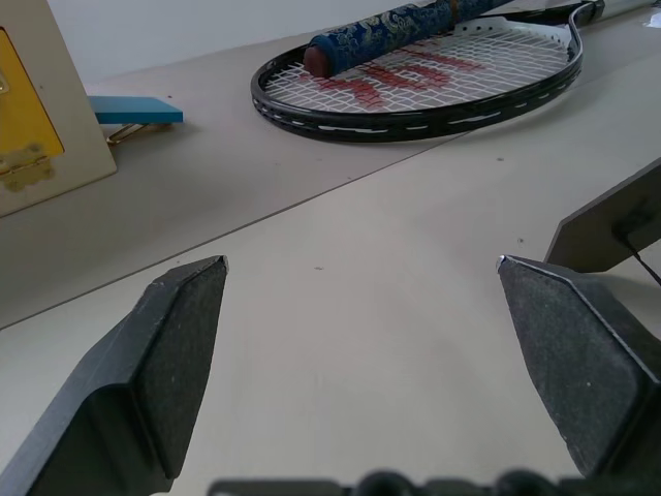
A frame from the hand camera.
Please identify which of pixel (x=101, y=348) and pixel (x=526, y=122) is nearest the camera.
pixel (x=101, y=348)

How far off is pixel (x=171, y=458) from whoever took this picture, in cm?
6.8 cm

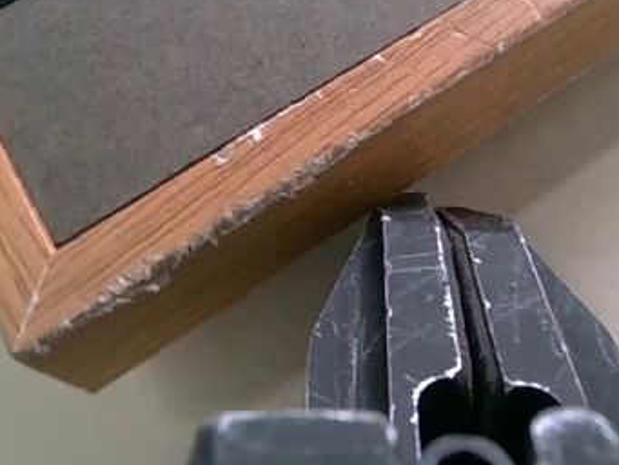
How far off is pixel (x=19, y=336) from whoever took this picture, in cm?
9.0 cm

